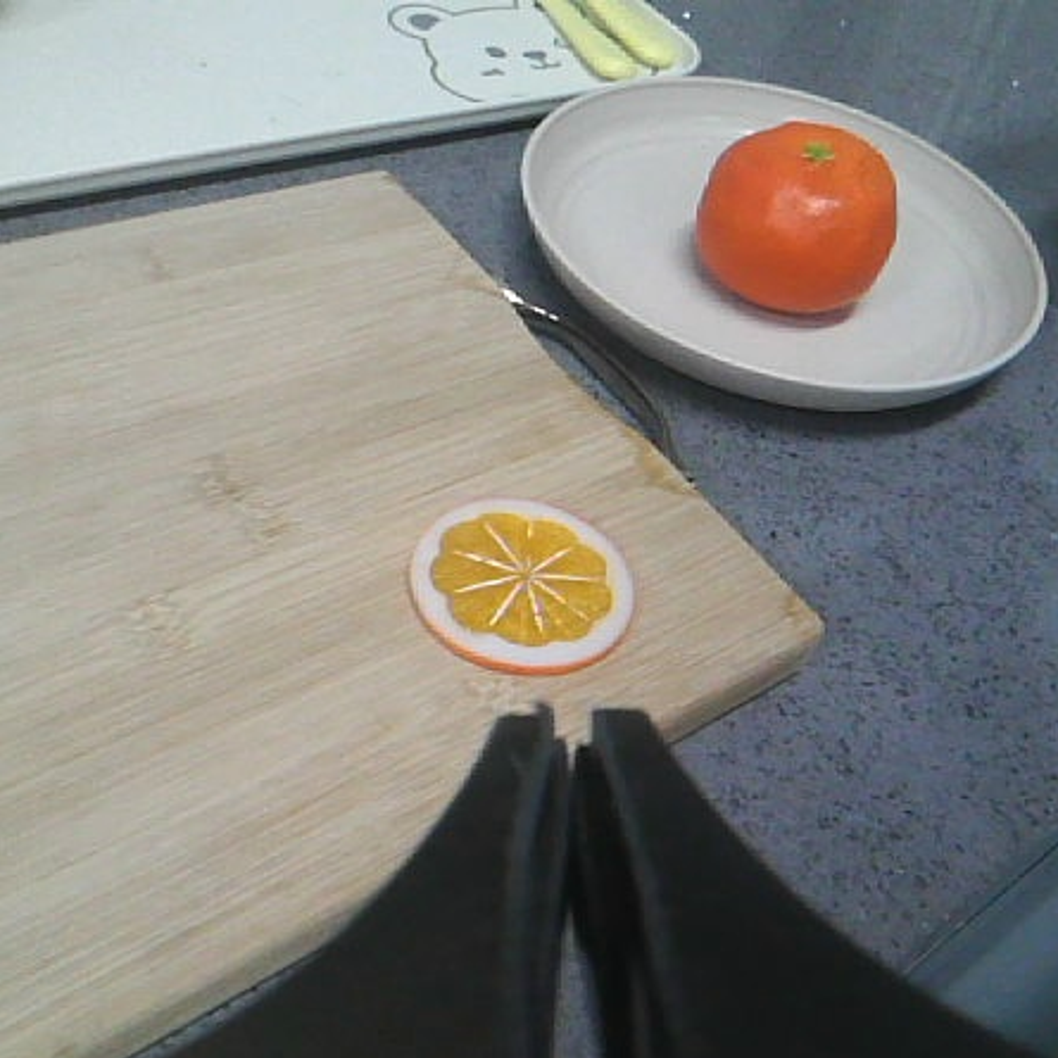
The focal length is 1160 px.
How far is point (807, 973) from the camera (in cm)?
7.2
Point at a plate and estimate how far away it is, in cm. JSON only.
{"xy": [619, 160], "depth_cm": 48.1}
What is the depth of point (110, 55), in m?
0.469
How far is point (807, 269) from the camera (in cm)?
40.5
